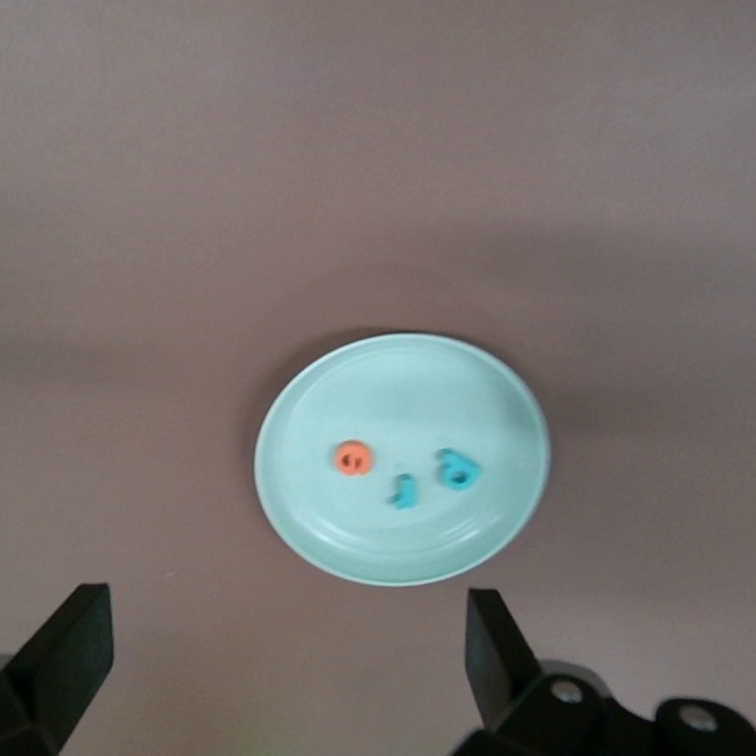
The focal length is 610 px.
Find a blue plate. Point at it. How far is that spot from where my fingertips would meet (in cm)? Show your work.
Where the fingertips would meet: pixel (294, 602), depth: about 16.4 cm
Blue plate: pixel (451, 426), depth: about 42.7 cm
Ahead = object depth - fingertip depth = 42.7 - 16.4 = 26.3 cm
Right of the fingertips: about 9.2 cm
Down from the fingertips: about -2.8 cm
Straight-line distance = sqrt(ahead^2 + right^2 + down^2) = sqrt(26.3^2 + 9.2^2 + (-2.8)^2) = 28.0 cm
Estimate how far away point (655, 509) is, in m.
0.457
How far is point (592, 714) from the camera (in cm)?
9.9
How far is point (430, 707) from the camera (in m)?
0.536
